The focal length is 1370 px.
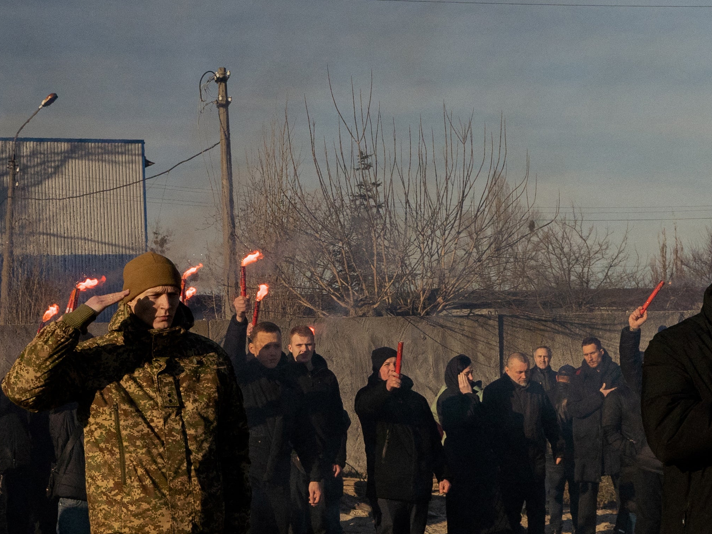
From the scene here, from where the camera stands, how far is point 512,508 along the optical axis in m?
12.7

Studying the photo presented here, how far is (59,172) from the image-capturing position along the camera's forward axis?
4149 cm

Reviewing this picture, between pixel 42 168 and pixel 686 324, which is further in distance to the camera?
pixel 42 168

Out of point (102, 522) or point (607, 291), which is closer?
point (102, 522)

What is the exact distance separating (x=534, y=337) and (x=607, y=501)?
4424 millimetres

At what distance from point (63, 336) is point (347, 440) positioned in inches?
541

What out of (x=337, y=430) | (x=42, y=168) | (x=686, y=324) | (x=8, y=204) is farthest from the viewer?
(x=42, y=168)

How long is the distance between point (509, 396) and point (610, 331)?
9.86 metres

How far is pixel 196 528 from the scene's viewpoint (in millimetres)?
4693

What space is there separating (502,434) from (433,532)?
3414 millimetres

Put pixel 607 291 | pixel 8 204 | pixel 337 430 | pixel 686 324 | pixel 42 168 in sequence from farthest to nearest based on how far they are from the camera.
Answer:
pixel 42 168 → pixel 8 204 → pixel 607 291 → pixel 337 430 → pixel 686 324

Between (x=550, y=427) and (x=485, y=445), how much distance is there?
158 cm

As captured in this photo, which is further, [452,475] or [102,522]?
[452,475]

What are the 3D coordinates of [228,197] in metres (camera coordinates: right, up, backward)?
(-2.25, 1.20, -24.38)

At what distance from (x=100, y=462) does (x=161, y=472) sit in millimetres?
230

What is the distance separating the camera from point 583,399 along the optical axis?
13986mm

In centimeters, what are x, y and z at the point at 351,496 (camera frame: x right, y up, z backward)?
(-5, -305, -1802)

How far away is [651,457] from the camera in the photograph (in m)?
9.48

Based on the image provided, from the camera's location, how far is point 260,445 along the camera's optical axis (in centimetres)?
962

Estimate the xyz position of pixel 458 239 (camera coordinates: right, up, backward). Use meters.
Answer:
(1.72, 0.44, -23.15)

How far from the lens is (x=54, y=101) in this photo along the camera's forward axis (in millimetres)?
25225

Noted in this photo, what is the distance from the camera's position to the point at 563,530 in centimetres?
1635

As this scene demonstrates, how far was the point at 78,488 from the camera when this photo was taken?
330 inches
